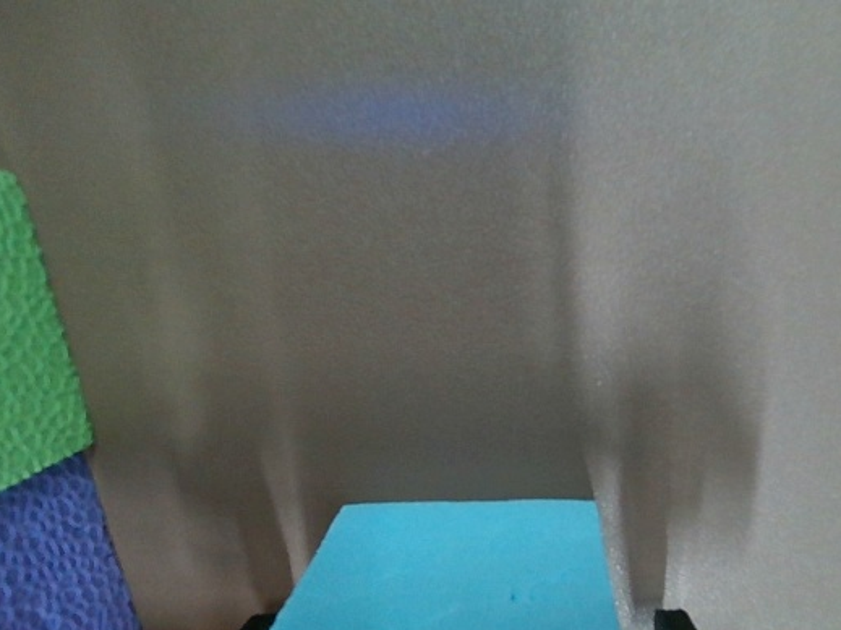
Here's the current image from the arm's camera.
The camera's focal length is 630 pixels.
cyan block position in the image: (446, 625)
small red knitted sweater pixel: Small red knitted sweater not visible
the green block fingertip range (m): 0.12
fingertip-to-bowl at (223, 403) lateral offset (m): Not in view
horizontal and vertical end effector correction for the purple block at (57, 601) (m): 0.09 left, 0.02 up
